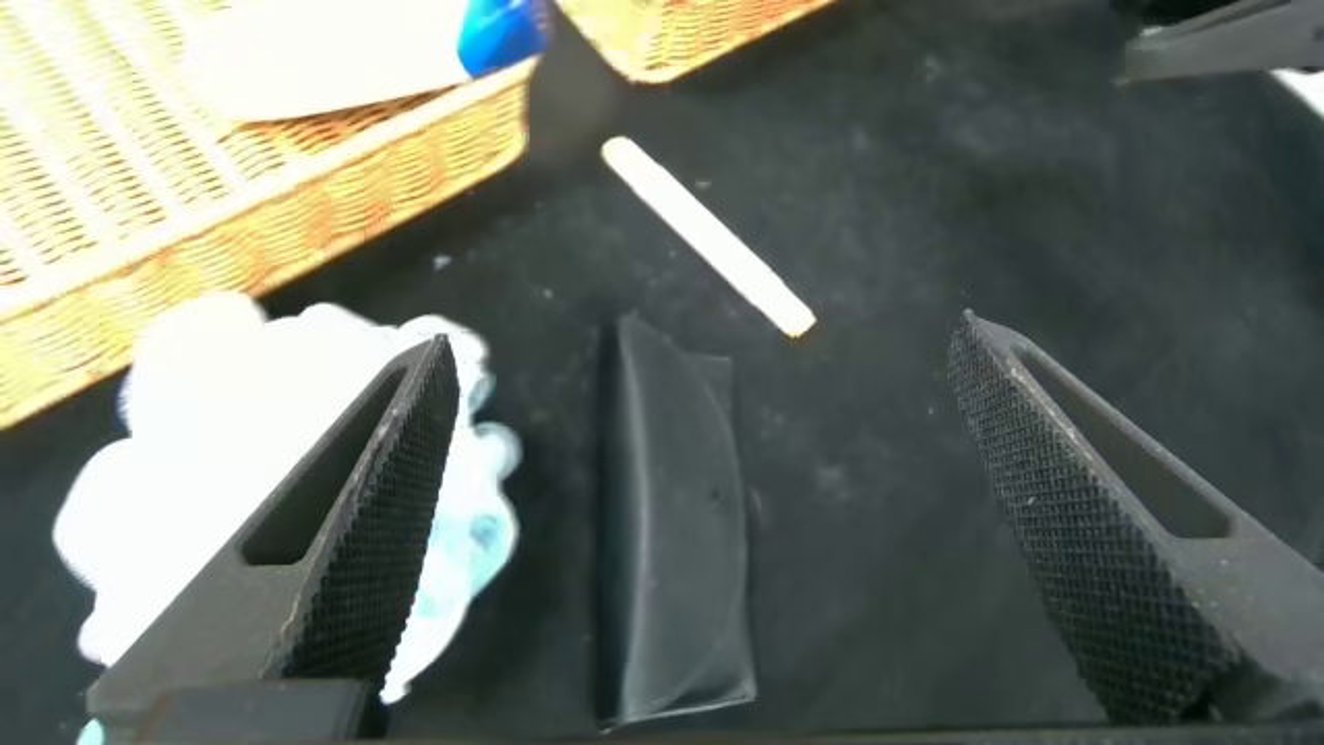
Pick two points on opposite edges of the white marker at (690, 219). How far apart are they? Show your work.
True size ≈ 15.7 cm
Edges: (609, 142), (807, 330)
Size in pixels = sqrt((807 - 609)^2 + (330 - 142)^2) = 273 px
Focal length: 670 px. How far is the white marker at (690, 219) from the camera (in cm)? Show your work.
Depth = focal length * true size / size in pixels = 670 * 15.7 / 273 = 38.5 cm
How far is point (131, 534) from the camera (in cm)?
20.5
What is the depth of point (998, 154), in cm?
46.7
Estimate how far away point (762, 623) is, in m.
0.306
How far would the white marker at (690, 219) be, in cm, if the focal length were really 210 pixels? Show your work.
Depth = focal length * true size / size in pixels = 210 * 15.7 / 273 = 12.1 cm
